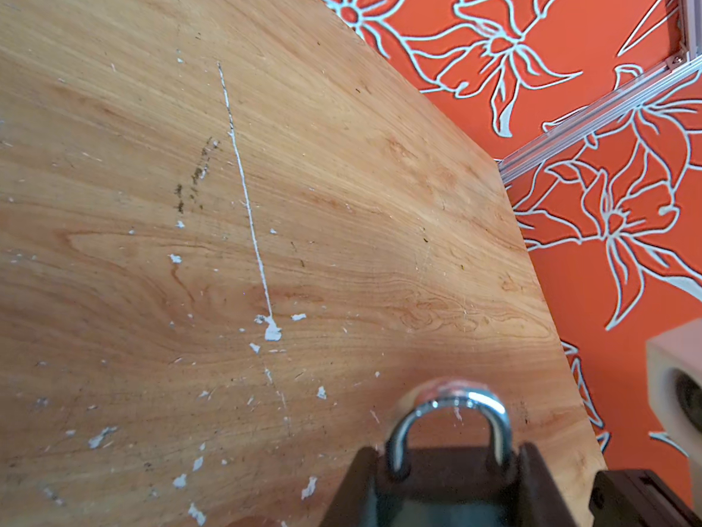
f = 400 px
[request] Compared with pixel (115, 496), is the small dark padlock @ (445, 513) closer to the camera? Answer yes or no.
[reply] Yes
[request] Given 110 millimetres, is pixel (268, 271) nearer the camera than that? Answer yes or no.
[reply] No
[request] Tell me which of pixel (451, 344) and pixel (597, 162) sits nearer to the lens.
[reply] Looking at pixel (451, 344) and pixel (597, 162), the camera sits closer to pixel (451, 344).
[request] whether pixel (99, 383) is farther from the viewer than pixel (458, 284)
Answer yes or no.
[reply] No
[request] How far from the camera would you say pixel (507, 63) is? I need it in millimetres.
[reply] The estimated depth of pixel (507, 63) from the camera is 579 millimetres.
